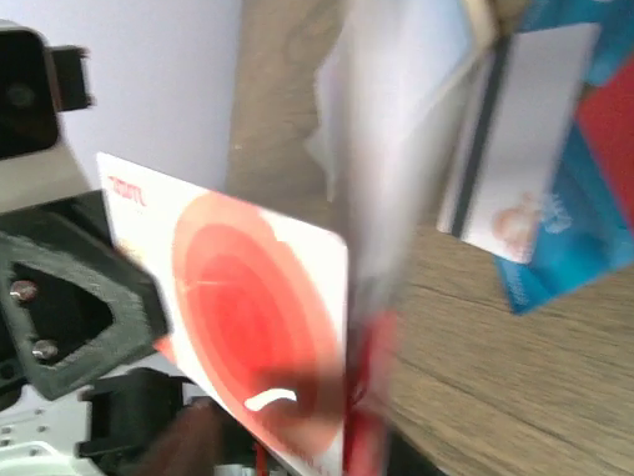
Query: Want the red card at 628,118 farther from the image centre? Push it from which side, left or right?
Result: Left.
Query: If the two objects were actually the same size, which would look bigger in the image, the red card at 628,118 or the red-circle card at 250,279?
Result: The red-circle card.
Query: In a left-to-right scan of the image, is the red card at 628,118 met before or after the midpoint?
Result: After.
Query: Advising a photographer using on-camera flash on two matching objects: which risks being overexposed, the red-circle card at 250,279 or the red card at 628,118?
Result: The red-circle card.
